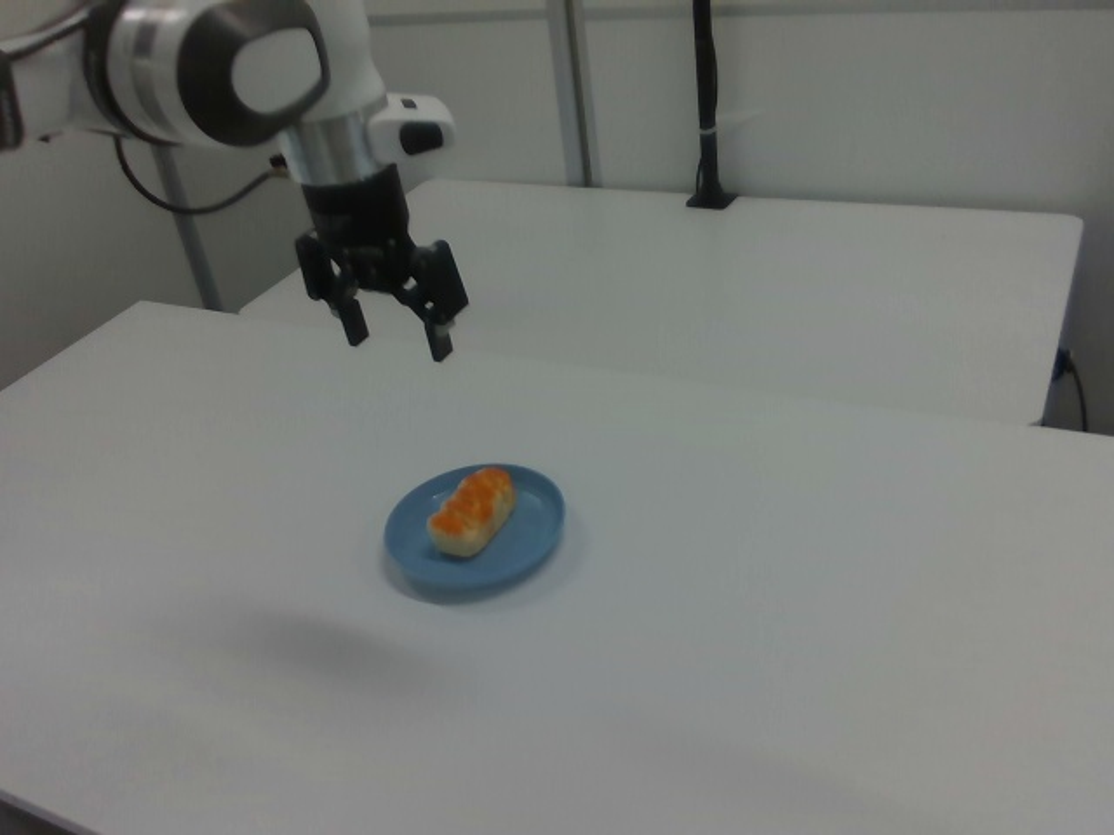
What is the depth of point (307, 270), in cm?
89.4
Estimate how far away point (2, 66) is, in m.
0.660
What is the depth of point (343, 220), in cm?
80.3
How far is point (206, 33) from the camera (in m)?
0.651
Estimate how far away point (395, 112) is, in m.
0.781
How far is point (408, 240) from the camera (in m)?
0.837
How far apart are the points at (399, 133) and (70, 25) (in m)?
0.228
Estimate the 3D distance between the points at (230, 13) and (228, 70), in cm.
3.9
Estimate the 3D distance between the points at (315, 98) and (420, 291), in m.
0.185
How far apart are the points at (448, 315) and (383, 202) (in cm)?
10.1
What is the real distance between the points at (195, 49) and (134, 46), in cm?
5.3
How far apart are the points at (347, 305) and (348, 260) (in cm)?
6.4
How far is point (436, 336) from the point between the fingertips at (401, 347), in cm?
5.5
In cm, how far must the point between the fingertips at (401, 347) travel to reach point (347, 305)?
5.8
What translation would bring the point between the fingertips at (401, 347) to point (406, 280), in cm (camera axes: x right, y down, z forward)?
1.2, -5.0, -5.4
